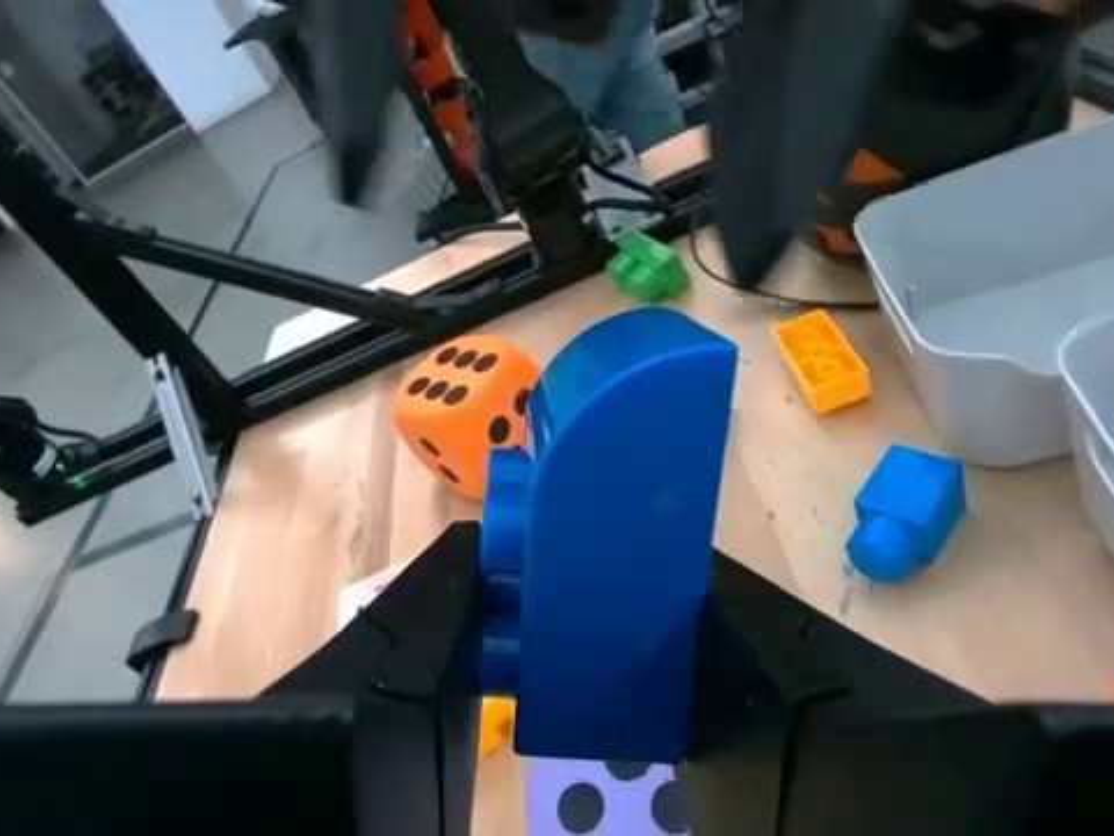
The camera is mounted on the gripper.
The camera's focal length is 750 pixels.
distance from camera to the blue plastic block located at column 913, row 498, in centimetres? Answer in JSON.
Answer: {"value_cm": 32.5}
